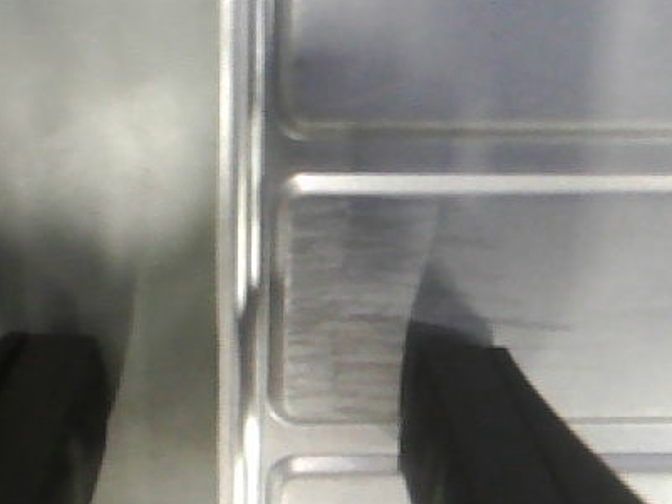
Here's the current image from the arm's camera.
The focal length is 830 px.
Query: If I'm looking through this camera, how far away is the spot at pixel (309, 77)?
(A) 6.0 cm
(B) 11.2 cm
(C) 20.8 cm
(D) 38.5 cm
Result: B
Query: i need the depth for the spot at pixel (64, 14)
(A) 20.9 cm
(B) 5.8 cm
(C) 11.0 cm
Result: C
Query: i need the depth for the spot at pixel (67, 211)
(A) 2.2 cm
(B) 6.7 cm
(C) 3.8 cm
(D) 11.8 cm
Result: D
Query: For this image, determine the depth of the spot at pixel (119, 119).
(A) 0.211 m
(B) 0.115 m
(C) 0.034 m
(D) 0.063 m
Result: B
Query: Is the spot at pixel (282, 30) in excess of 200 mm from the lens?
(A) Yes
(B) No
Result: B
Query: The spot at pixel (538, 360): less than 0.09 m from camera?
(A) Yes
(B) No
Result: B
